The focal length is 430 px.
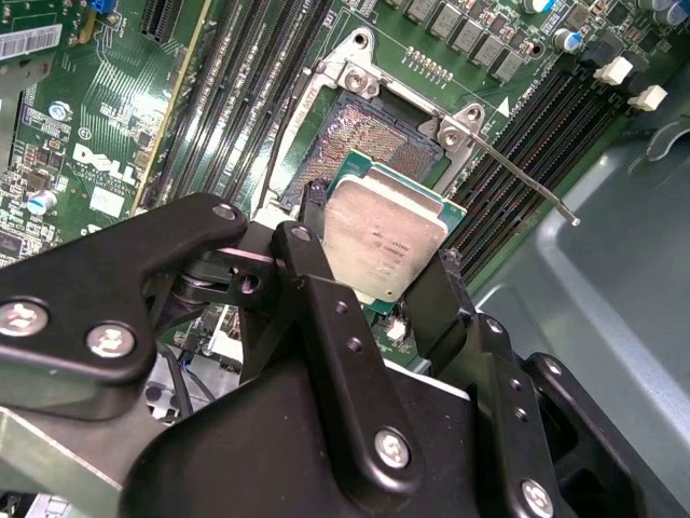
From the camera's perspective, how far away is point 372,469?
0.189 ft

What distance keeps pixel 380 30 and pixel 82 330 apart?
14.8cm

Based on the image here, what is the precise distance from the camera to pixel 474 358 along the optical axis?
0.108m

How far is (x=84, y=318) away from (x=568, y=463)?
0.104 metres

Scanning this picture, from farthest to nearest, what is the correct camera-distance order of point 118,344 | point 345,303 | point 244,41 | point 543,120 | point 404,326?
point 404,326 > point 543,120 > point 244,41 > point 345,303 > point 118,344

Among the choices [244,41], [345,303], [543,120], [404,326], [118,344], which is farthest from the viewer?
[404,326]

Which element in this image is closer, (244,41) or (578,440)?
(578,440)

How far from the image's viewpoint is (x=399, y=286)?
0.521 ft

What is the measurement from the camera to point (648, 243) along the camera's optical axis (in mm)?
161

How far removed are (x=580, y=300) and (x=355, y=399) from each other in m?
0.144

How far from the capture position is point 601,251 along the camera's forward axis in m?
0.178

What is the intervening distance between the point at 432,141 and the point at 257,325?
11.7 cm

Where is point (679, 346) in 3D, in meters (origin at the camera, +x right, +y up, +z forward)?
(0.108, -0.029, 0.136)

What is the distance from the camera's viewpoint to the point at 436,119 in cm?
17.8

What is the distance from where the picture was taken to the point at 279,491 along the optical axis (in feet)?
0.185

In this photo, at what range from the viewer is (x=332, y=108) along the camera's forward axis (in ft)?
0.570

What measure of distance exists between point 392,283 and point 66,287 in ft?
0.363

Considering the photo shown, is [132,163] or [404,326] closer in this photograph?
[132,163]

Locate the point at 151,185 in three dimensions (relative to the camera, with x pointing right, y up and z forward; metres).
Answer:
(-0.079, 0.029, 0.175)

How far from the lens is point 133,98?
0.171 metres

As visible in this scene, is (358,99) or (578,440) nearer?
(578,440)

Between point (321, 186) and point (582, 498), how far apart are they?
4.42 inches

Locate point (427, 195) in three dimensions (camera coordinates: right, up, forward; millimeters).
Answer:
(29, 21, 147)
